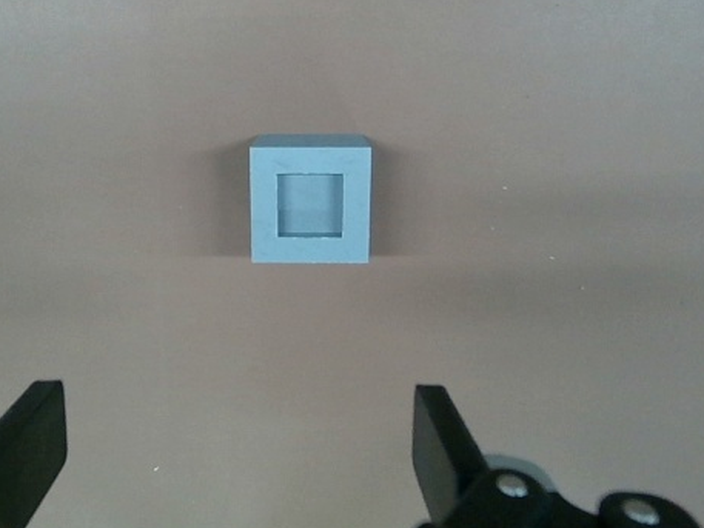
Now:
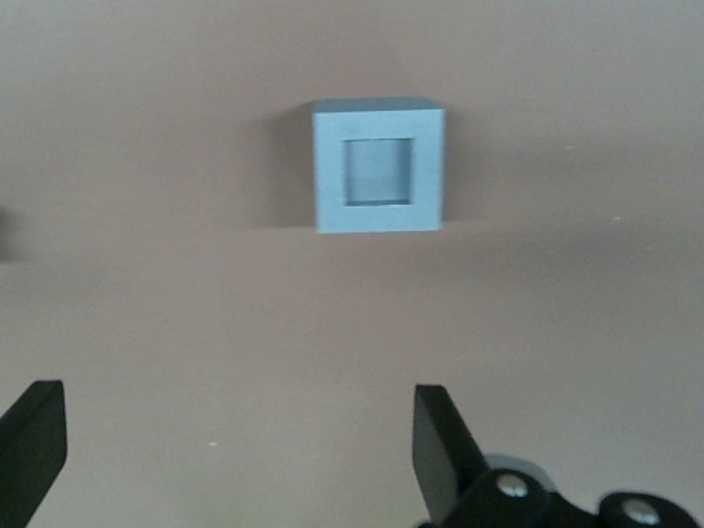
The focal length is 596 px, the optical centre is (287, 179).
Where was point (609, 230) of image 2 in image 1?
[543, 269]
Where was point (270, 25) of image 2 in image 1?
[218, 62]
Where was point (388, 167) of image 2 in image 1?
[322, 200]
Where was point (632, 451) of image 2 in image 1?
[569, 490]
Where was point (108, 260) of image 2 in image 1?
[59, 282]
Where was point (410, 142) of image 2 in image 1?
[341, 177]
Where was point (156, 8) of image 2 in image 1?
[111, 43]
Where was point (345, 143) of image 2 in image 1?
[278, 177]
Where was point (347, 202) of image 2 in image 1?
[280, 233]
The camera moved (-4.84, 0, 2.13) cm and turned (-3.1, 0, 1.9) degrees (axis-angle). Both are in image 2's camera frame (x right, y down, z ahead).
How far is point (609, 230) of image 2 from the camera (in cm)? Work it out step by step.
Same point in image 1: (543, 269)
Lens distortion: small
With the camera's turn undone = (543, 269) rotated by (3.1, 0, -1.9) degrees = (544, 228)
Parallax in x = 544 - 609 = -65 px
Pixels from centre = 544 - 287 = 257 px
Depth = (focal length * move right - pixels from centre * move ahead) / parallax = (596 * (-4.84) - 257 * 2.13) / (-65) = (-2884.64 - 547.41) / (-65) = -3432.05 / (-65) = 52.8 cm
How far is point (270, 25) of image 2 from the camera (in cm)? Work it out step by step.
Same point in image 1: (218, 62)
Lens distortion: small
With the camera's turn undone = (218, 62) rotated by (3.1, 0, -1.9) degrees = (213, 31)
Parallax in x = 213 - 270 = -57 px
Pixels from centre = 213 - 287 = -74 px
Depth = (focal length * move right - pixels from centre * move ahead) / parallax = (596 * (-4.84) - (-74) * 2.13) / (-57) = (-2884.64 - (-157.62)) / (-57) = -2727.02 / (-57) = 47.8 cm
